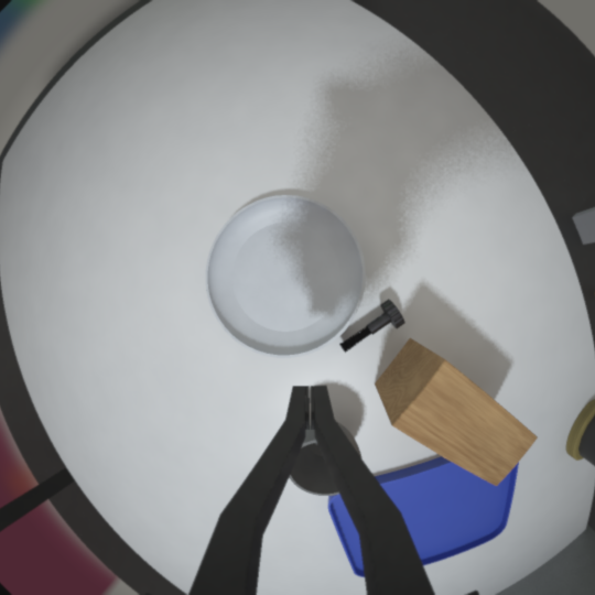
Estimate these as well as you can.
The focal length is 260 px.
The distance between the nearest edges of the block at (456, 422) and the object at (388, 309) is 0.016m.
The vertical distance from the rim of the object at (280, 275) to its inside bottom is 0.015m.
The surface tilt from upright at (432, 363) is 0°.
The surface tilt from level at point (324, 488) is 85°.
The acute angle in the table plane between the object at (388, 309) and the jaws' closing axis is 34°.
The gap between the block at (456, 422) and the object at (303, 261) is 0.052m.
